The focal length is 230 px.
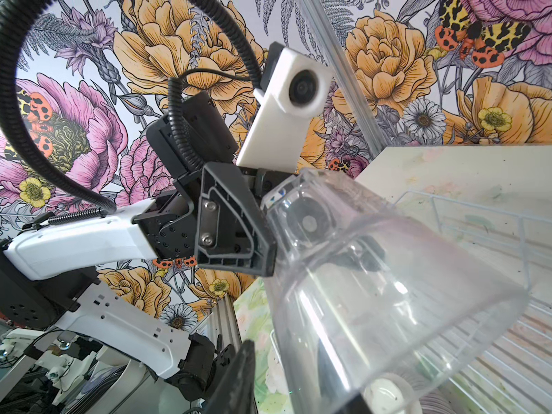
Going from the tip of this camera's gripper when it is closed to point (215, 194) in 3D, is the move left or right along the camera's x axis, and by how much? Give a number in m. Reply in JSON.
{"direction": "left", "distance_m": 0.039}

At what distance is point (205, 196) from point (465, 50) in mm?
586

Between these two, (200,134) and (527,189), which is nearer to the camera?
(200,134)

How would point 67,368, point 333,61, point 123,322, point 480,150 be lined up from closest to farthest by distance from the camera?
point 123,322 → point 480,150 → point 333,61 → point 67,368

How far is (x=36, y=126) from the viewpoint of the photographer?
21.97 inches

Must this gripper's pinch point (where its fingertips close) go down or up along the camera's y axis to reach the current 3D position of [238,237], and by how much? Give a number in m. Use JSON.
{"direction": "up", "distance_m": 0.036}

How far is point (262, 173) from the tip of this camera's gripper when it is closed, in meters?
0.114

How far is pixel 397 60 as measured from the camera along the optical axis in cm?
58.6

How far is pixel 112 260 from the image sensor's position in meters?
0.286

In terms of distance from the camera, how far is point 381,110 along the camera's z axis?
0.738 metres

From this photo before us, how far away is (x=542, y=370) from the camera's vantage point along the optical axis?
0.755 feet

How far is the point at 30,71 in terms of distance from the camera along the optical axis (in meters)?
0.539

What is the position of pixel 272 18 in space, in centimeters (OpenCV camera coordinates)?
(-0.9, -48.2, 66.3)

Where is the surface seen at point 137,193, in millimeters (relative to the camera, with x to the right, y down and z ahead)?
(-373, -33, 646)

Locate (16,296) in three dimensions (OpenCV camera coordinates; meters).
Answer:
(-0.320, 0.103, 0.293)

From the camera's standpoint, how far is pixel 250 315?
24.36 inches

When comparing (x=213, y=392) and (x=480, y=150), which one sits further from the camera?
(x=480, y=150)

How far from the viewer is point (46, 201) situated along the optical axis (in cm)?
59.0

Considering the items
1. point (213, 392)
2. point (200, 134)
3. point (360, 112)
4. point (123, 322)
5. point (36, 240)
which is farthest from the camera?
point (360, 112)

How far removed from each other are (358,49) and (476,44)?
0.298m

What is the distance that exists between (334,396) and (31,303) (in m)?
0.408

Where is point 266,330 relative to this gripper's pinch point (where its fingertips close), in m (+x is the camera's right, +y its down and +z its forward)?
(-0.025, 0.222, 0.449)

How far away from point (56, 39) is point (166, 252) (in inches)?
23.25

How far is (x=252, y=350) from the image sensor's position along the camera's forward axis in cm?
8.5

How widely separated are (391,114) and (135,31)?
0.711 meters

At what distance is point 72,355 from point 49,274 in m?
1.142

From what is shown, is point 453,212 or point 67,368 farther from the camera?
point 67,368
